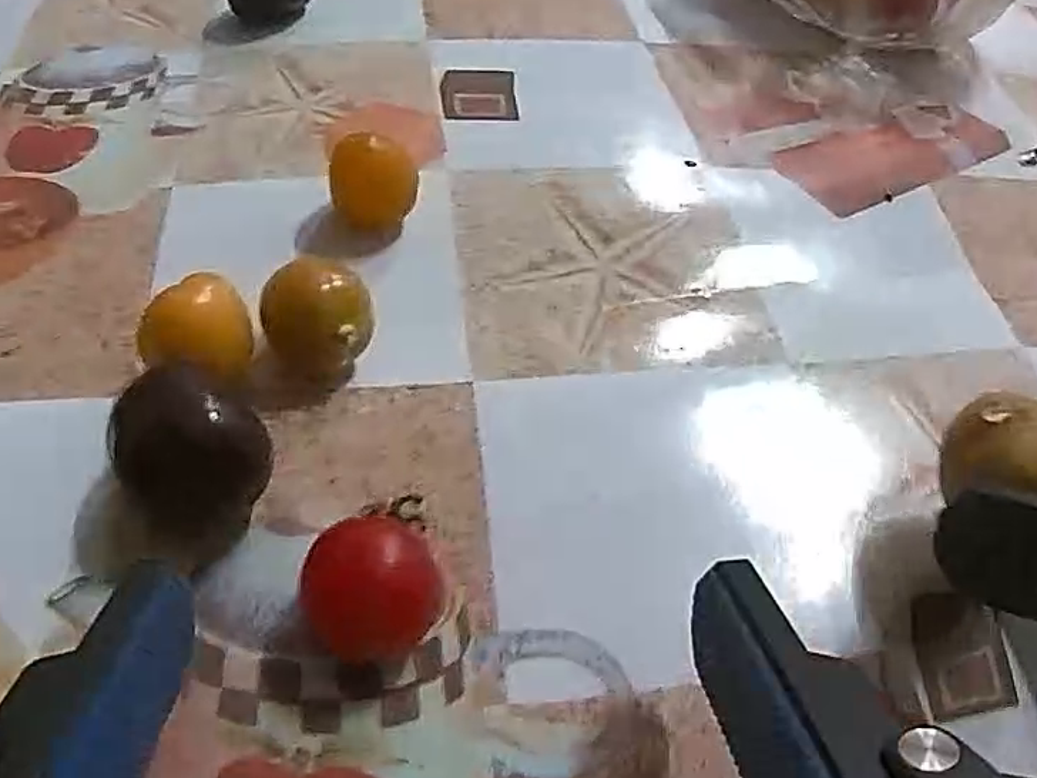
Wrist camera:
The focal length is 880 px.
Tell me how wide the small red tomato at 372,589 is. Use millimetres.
Approximately 22 millimetres
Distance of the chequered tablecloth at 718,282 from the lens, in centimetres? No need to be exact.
Approximately 19 centimetres
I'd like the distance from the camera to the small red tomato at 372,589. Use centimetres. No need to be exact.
Approximately 12 centimetres
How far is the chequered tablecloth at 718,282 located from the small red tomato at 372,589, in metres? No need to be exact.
Approximately 0.11 metres
